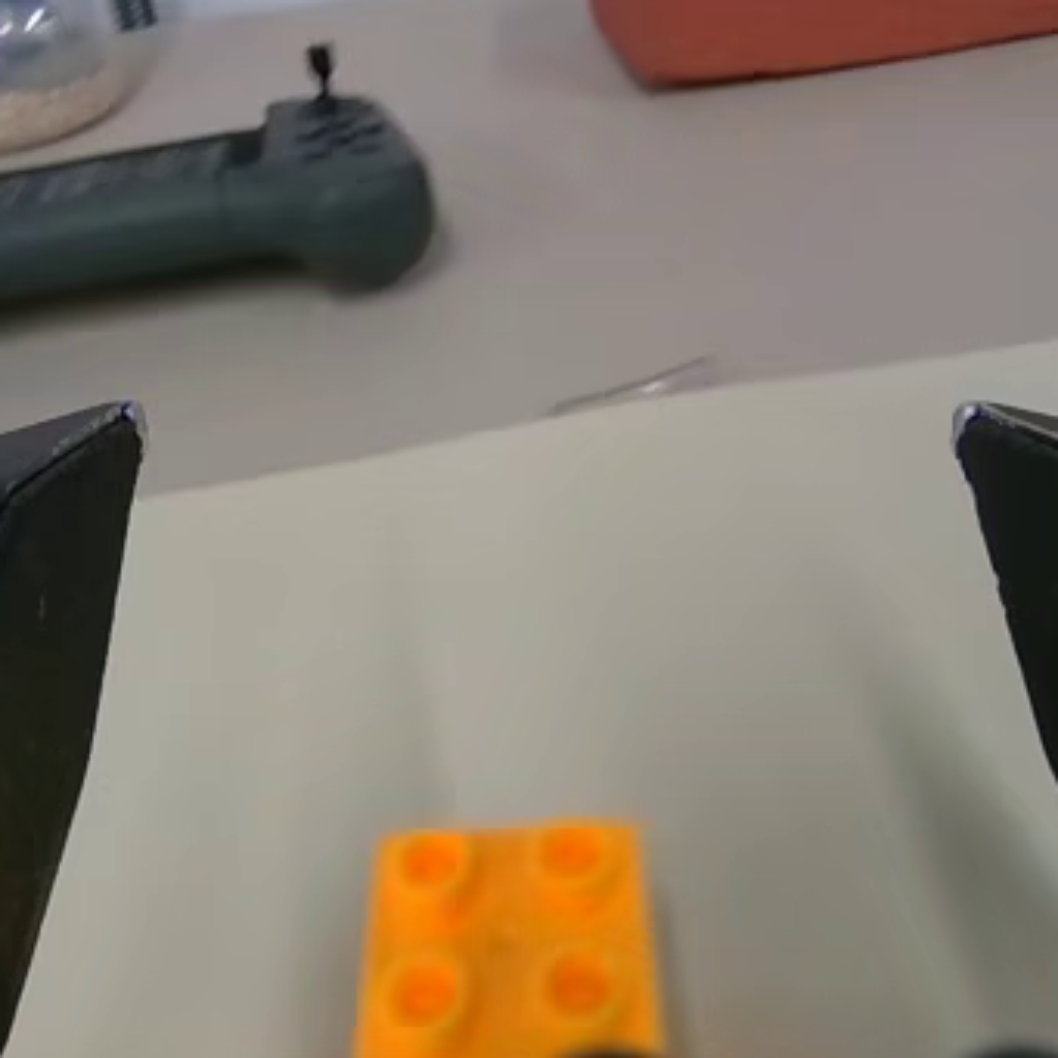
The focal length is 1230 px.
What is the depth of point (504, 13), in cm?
56.2
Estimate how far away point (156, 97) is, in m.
0.543
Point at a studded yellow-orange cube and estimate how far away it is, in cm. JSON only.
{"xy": [507, 969], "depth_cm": 13.4}
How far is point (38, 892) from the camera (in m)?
0.076
